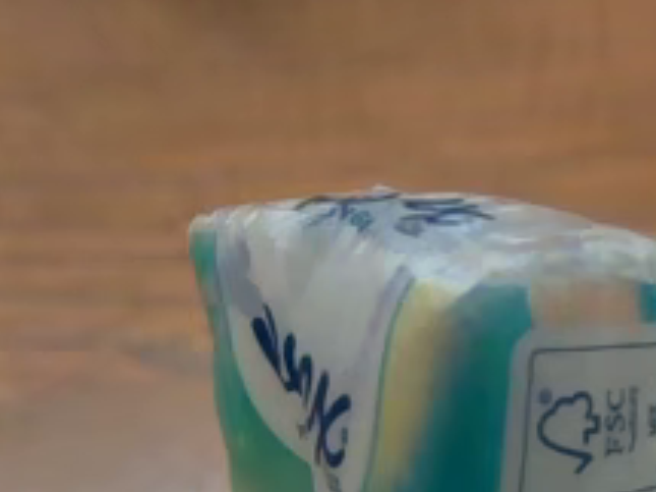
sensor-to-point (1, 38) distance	0.318 metres
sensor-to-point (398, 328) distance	0.069 metres
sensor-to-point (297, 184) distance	0.331 metres
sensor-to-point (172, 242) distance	0.323 metres
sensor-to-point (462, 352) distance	0.064 metres
